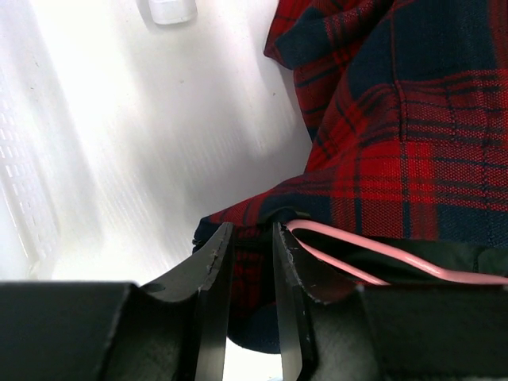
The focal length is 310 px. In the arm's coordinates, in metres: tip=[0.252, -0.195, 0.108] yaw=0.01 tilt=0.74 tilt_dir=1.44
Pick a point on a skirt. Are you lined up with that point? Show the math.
Skirt: at (397, 135)
Where the gripper would land if lowered straight down: (249, 221)
Offset right in the picture ≈ 0.063 m
Offset up in the picture ≈ 0.044 m
Picture right, in the arm's axes = (cos(yaw), sin(yaw)) = (cos(0.01), sin(0.01)) = (1.000, 0.010)
Picture up, in the arm's axes = (-sin(yaw), cos(yaw)) = (-0.010, 1.000)
Move = offset right · picture right + offset up · picture up = 0.063 · (1.000, 0.010) + 0.044 · (-0.010, 1.000) = (0.063, 0.045) m
Goal = tip + move = (0.252, -0.195) + (0.063, 0.045) = (0.315, -0.150) m
Distance to move = √(0.063² + 0.045²) = 0.077 m
Lined up (within 0.02 m)? 0.077 ≥ 0.02, so no
